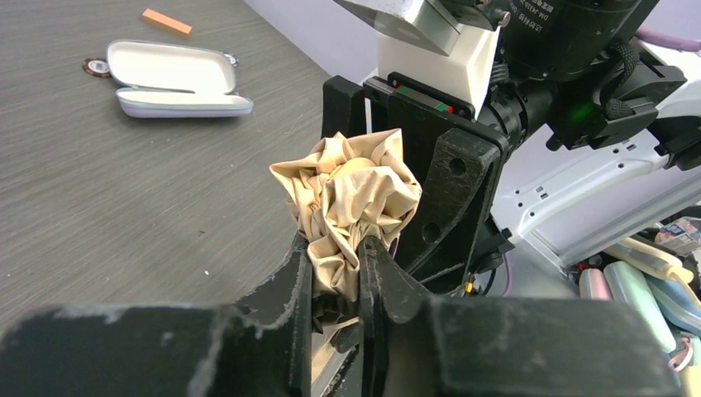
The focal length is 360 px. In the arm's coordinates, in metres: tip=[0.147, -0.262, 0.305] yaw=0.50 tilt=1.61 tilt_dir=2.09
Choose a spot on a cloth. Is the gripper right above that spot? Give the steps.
Cloth: pixel (351, 185)
Spot straight below the gripper: (342, 243)
Offset right in the image ~ -0.012 m (measured in the arm's xy plane; from this camera angle, the point appears right of the landing spot)
Offset up in the image ~ 0.001 m
Image right, in the arm's axes = (cos(yaw), sin(yaw)) = (cos(0.50), sin(0.50)) = (0.878, 0.479)
Image up, in the arm's axes = (-sin(yaw), cos(yaw)) = (-0.479, 0.878)
Move = offset right * image right + offset up * image up = -0.012 * (0.878, 0.479) + 0.001 * (-0.479, 0.878) = (-0.011, -0.005) m
Goal = tip + move = (0.147, -0.262) + (-0.011, -0.005) = (0.136, -0.267) m
Distance to move = sqrt((-0.011)**2 + (-0.005)**2) = 0.012 m
Lined up (within 0.02 m)? 0.012 < 0.02, so yes
